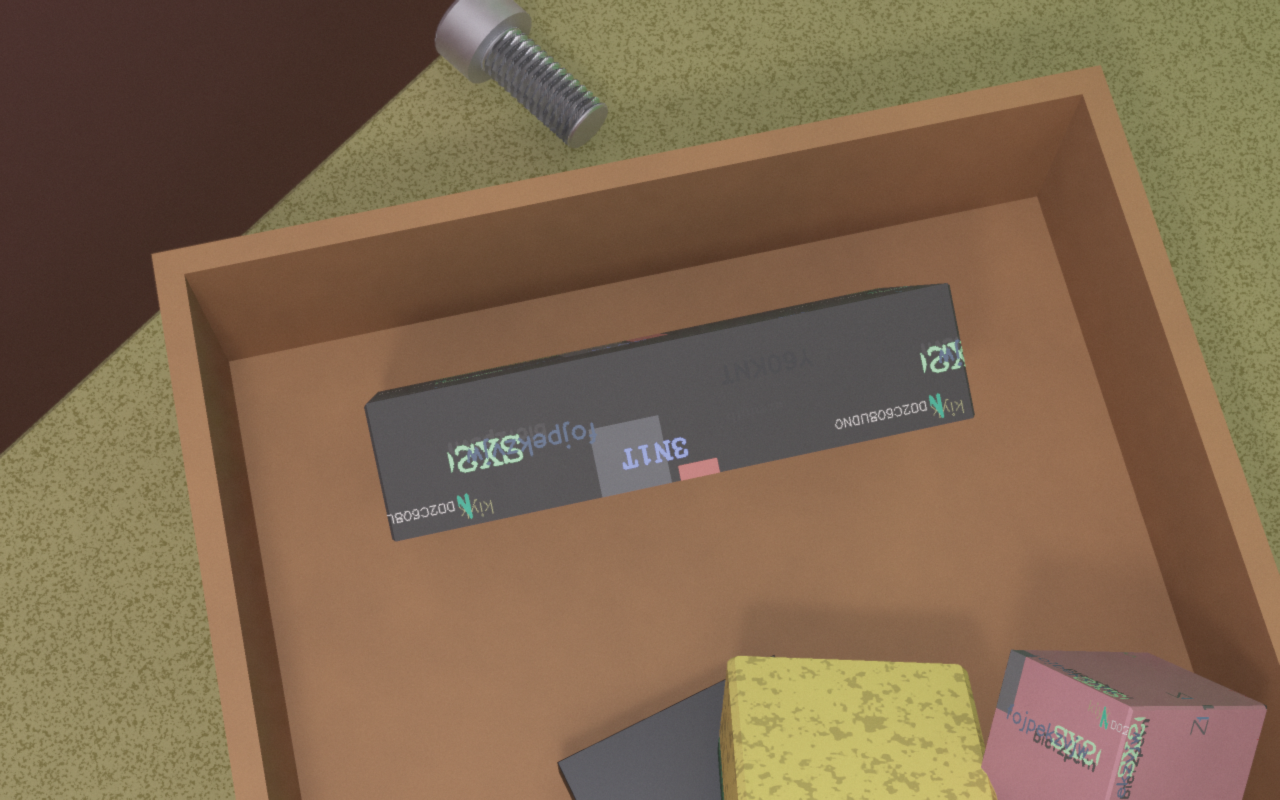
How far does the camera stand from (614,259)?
65.1cm

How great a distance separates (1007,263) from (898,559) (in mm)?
113

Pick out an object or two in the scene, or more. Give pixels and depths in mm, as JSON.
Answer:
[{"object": "bolt", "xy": [518, 66], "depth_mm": 676}]

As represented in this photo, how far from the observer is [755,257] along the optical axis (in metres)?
0.673

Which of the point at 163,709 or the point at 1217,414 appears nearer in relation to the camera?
the point at 1217,414

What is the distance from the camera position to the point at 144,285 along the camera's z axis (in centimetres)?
129.4

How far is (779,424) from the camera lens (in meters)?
0.559

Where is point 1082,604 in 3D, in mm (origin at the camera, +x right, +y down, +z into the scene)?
(142, 66, 632)

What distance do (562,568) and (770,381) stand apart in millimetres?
115

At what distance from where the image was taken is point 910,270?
0.672 metres

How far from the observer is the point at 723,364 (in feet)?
1.827

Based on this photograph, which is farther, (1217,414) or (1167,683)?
(1217,414)

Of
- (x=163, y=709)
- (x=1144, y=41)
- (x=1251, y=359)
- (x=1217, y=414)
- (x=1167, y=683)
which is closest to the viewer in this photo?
(x=1167, y=683)

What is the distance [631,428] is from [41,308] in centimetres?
75.4

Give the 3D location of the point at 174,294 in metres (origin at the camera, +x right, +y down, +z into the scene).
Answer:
(-0.139, -0.032, 0.588)

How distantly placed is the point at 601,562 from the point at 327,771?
10.8cm

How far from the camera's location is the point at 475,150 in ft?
2.263

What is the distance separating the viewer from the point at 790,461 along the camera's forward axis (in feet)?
2.124
